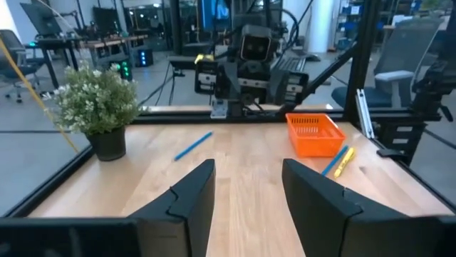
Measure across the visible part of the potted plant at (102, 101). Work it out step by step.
True size ~ 13.7 cm
Edges: (78, 131), (121, 79)
Apparent size = sqrt((121 - 78)**2 + (131 - 79)**2) = 67 px
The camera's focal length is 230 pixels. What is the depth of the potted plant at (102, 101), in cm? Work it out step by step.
Distance = focal length * true size / apparent size = 230 * 13.7 / 67 = 47.0 cm
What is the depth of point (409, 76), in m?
1.548
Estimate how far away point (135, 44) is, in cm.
476.4
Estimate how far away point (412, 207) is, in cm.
39.3
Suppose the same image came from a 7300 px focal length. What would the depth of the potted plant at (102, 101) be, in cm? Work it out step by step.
Distance = focal length * true size / apparent size = 7300 * 13.7 / 67 = 1492.7 cm
